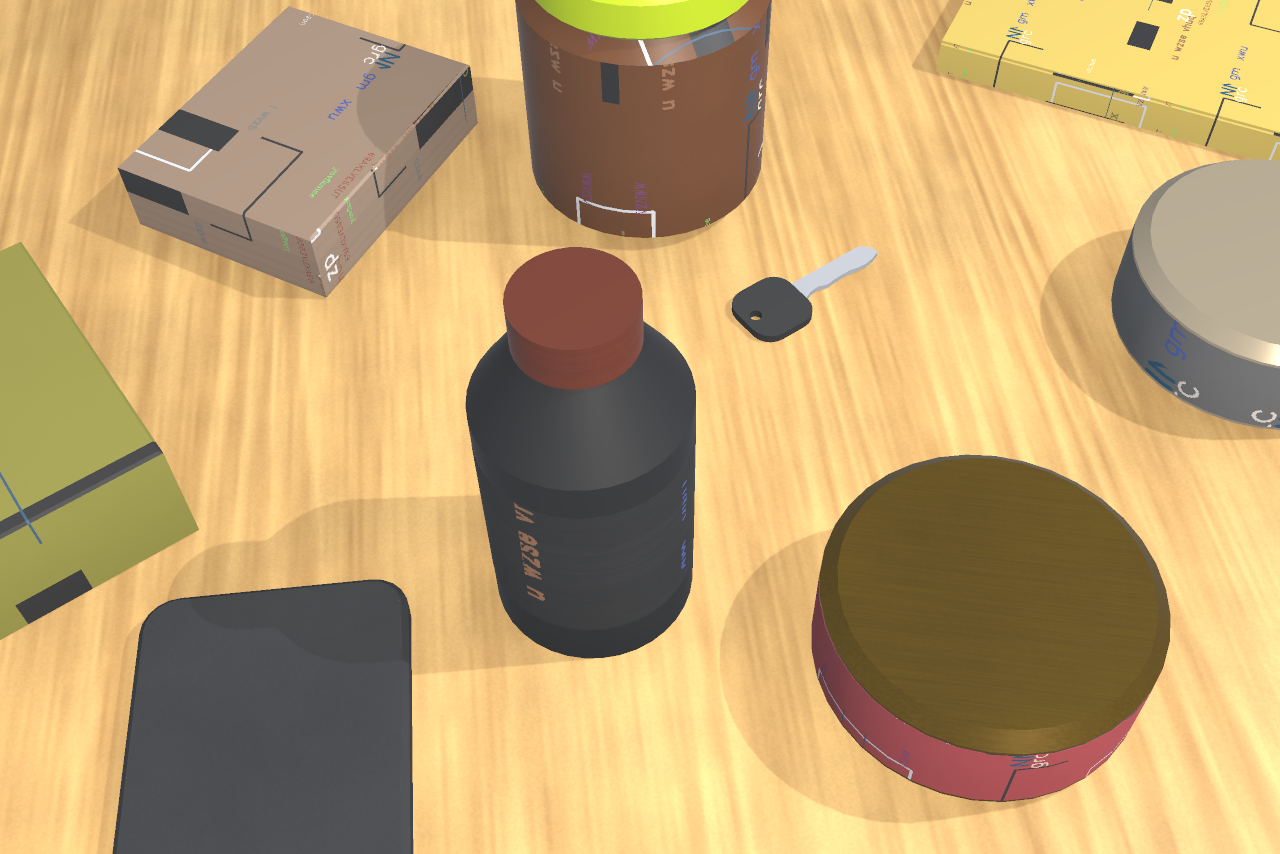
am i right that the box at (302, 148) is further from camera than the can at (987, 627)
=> Yep
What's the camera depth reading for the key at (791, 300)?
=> 0.454m
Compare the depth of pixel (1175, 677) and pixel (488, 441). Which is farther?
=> Pixel (1175, 677)
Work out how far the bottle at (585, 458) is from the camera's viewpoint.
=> 0.318m
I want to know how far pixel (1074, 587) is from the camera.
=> 0.352m
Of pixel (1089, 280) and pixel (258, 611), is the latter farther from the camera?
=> Nope
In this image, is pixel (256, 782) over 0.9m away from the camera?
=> Nope
